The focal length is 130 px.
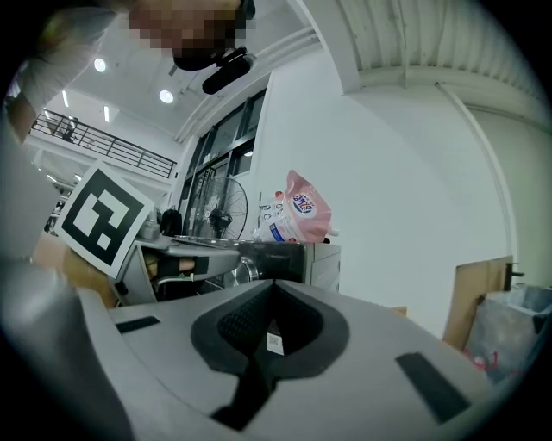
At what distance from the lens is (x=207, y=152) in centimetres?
339.9

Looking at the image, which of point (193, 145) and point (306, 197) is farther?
point (193, 145)

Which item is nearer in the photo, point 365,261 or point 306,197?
point 306,197

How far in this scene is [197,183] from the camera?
303.6 centimetres

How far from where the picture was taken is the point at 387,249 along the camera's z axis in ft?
2.036

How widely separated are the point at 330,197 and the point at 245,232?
835 mm

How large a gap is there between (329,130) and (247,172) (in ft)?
4.596

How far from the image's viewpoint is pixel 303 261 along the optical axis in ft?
0.550

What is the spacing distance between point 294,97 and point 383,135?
121.5cm

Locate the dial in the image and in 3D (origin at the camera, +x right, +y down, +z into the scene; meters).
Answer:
(240, 272), at (-0.056, 0.084, 0.189)

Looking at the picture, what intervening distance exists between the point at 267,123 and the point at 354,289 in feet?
6.301

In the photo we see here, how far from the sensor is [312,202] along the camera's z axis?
11.04 inches

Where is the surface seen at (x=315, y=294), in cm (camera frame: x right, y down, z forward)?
(2.8, 5.4, 8.3)

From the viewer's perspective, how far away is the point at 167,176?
3.900 m

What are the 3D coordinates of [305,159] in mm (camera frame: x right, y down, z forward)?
(251, -503, 1044)

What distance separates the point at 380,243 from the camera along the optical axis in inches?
25.57

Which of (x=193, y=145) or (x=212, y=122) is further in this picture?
(x=193, y=145)

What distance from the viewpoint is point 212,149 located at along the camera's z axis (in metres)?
3.241
